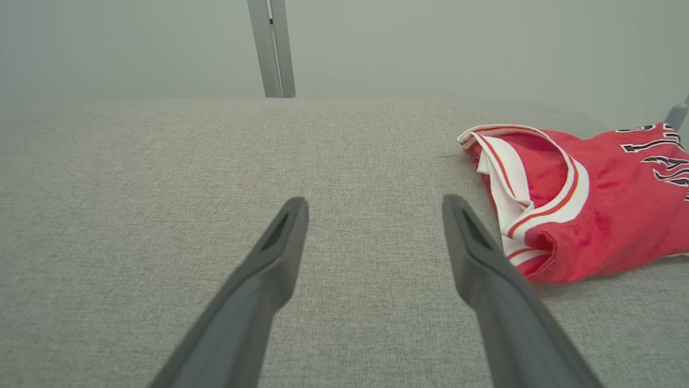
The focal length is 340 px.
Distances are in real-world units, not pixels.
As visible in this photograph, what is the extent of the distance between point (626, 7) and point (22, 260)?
1010 mm

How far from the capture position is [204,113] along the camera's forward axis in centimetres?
43.1

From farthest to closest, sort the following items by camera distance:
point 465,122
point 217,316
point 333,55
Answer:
point 333,55, point 465,122, point 217,316

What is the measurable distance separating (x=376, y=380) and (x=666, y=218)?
21.9 cm

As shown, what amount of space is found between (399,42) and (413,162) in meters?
0.512

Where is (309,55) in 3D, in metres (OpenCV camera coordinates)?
(-0.079, -0.316, 0.764)

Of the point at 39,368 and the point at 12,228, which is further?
the point at 12,228

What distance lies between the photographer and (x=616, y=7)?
64.5 cm

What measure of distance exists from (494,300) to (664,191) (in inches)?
9.92

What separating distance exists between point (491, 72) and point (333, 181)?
0.634m

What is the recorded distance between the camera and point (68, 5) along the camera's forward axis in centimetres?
71.2

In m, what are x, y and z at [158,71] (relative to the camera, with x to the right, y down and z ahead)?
(-0.431, -0.285, 0.789)

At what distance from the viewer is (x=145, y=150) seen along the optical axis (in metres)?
0.352

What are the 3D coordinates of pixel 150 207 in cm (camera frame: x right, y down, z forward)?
(-15.6, 1.0, 28.0)

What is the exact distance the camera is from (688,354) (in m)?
0.178

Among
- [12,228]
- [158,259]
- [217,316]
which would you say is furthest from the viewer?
[12,228]

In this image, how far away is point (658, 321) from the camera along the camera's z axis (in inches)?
7.58

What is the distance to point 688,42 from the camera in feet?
2.179

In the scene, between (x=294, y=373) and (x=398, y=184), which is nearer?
(x=294, y=373)

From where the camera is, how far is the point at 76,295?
22.2 cm

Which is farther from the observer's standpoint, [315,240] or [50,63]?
[50,63]

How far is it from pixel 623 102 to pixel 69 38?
130.3 cm

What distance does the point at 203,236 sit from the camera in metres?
0.253
